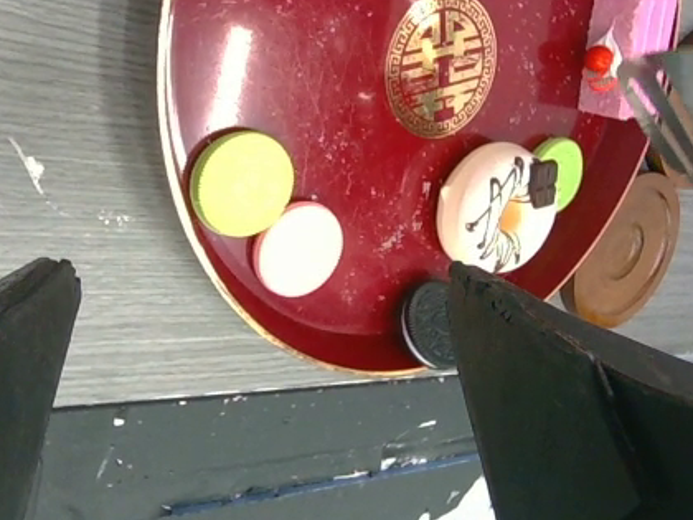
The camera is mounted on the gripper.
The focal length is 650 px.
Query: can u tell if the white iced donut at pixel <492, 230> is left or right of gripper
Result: Right.
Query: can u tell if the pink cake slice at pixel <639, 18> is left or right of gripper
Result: Right.
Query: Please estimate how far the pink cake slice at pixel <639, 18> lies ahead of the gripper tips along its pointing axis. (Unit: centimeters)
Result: 20 cm.
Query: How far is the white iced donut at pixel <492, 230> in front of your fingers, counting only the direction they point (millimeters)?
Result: 107 mm.
